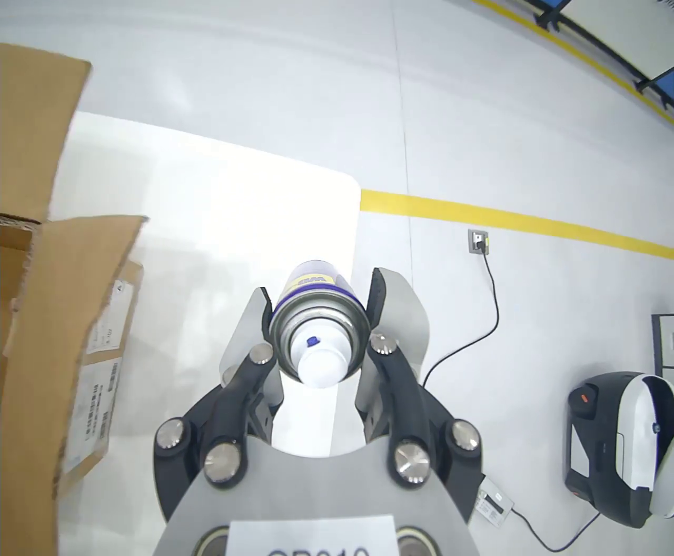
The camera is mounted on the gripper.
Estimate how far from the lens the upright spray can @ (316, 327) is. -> Estimated at 9.1cm.
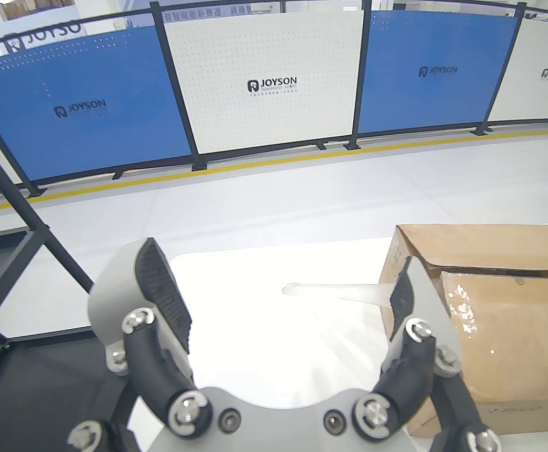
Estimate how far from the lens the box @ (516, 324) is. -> Estimated at 22.4cm.
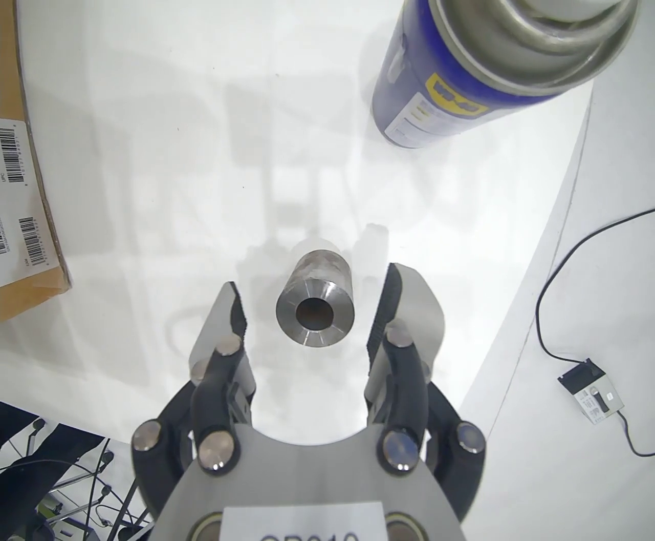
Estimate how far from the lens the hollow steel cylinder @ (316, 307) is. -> Estimated at 12.4cm.
